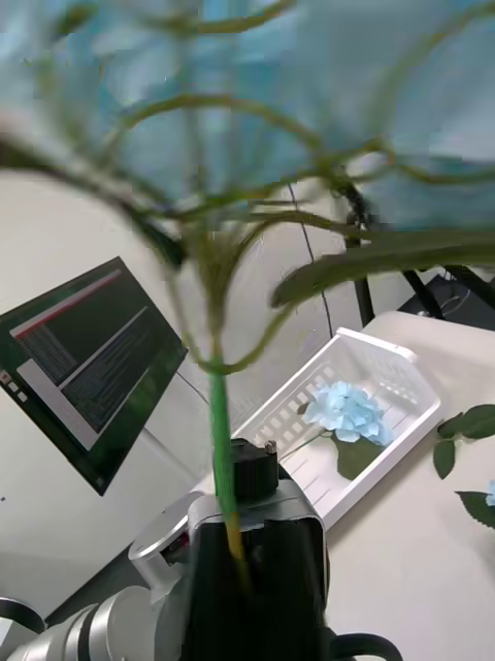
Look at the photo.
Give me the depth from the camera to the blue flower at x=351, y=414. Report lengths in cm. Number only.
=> 64.5
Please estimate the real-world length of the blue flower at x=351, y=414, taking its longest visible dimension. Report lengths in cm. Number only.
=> 13.8
